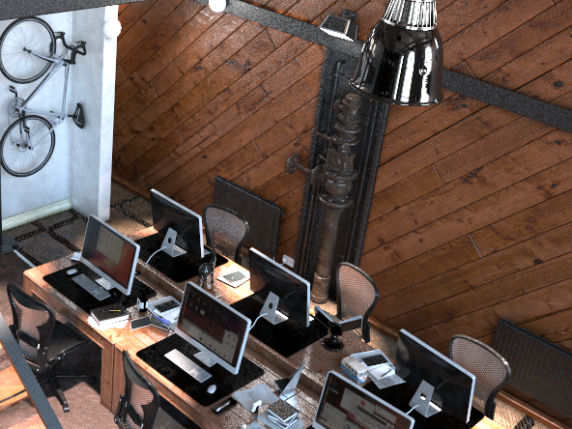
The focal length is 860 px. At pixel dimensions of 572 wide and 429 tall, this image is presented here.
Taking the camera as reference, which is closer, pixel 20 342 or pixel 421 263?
pixel 20 342

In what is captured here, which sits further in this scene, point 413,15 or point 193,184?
point 193,184

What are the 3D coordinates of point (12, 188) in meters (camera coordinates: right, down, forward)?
(-3.15, -0.29, 9.76)

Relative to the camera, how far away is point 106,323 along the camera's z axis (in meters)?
7.25

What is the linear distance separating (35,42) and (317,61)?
3127mm

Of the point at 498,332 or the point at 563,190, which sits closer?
the point at 563,190

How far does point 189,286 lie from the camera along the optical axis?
6967 millimetres

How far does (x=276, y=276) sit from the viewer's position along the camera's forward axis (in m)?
7.42

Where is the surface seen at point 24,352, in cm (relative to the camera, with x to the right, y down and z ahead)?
(-220, 116, 719)

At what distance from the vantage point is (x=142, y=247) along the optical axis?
8.45m

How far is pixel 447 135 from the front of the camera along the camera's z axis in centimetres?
790

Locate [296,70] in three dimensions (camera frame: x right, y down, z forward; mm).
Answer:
(104, -1495, 8835)

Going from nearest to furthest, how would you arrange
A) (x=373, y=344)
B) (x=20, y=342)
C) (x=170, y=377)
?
(x=170, y=377), (x=20, y=342), (x=373, y=344)

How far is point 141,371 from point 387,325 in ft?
10.1

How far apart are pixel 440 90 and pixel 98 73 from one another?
6183 millimetres

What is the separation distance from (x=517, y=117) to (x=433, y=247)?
1.60 metres

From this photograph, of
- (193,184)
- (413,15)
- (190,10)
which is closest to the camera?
(413,15)

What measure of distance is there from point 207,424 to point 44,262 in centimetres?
372

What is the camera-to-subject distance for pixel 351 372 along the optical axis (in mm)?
7052

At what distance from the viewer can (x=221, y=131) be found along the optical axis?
32.2 ft

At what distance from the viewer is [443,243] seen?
8.27 m

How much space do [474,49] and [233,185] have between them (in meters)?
3.42

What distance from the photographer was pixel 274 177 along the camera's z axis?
9.47 metres
